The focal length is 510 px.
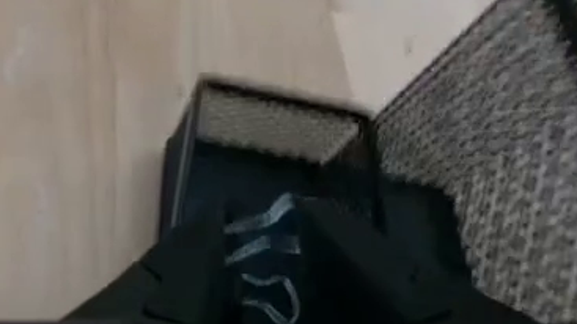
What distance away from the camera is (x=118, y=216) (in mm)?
142

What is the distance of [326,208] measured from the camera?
0.102m

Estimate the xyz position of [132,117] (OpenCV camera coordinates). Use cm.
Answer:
(-5.0, -1.4, 15.8)

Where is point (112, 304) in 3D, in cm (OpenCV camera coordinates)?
(-2.2, 1.8, 6.2)

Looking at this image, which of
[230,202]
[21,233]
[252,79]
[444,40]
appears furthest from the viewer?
[444,40]

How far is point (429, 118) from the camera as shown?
0.127 meters

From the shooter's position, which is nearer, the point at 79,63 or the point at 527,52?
the point at 527,52

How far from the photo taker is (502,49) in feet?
0.348

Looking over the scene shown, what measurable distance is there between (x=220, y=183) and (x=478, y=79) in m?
0.078

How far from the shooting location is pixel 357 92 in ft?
0.680

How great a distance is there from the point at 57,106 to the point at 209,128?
48mm

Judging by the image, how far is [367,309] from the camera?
0.242ft

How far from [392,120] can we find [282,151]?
3.9 centimetres

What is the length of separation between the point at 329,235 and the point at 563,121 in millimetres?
43

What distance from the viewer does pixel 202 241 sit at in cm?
8.3

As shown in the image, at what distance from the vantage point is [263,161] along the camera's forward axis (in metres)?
0.165

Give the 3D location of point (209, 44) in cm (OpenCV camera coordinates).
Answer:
(-2.9, -4.3, 18.5)

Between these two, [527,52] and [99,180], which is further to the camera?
[99,180]

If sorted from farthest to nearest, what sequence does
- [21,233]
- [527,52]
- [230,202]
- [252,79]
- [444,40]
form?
[444,40] → [252,79] → [230,202] → [21,233] → [527,52]

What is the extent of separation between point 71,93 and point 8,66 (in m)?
0.021

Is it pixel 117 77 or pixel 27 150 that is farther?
pixel 117 77

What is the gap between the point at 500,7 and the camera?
0.351 ft

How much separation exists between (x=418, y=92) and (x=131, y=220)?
8.5 cm
